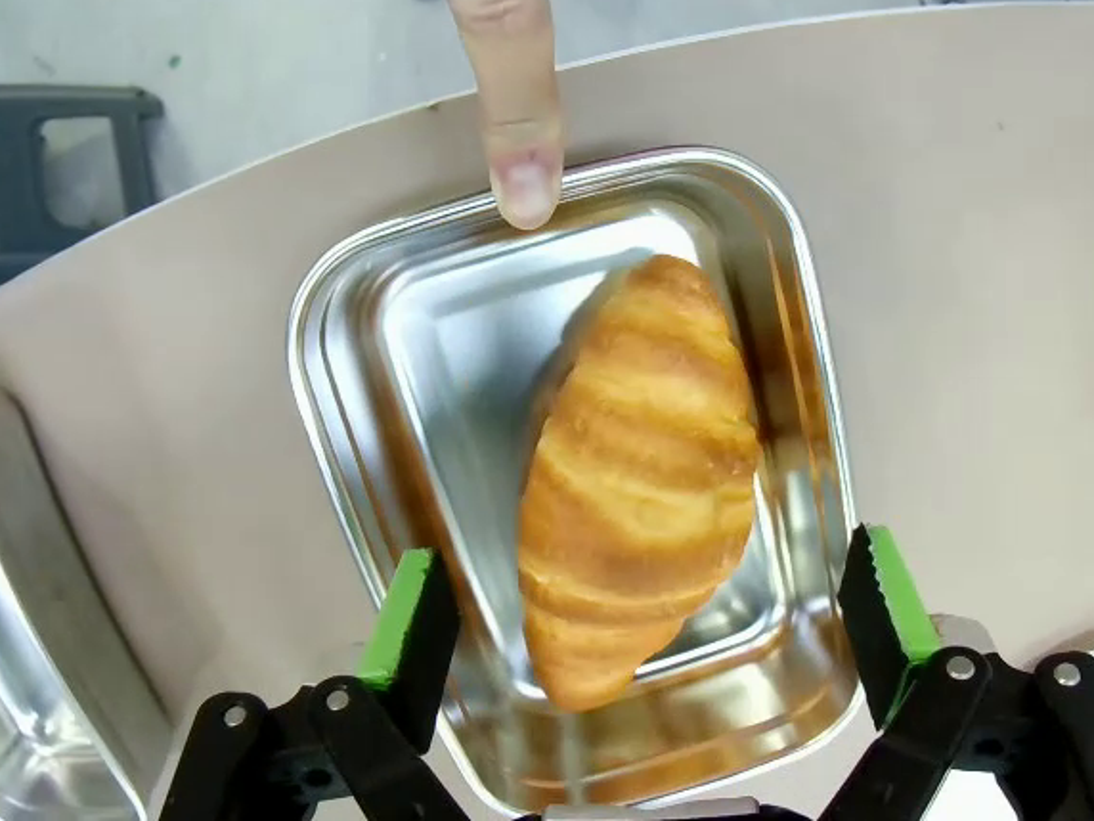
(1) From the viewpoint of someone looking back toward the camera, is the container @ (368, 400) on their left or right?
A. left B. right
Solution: B.
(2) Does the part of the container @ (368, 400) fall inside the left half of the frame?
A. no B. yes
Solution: B.
